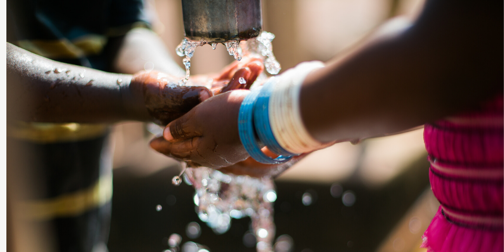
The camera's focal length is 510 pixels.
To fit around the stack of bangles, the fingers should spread 5.7 centimeters.
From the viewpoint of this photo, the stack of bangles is 31.4 centimeters away.
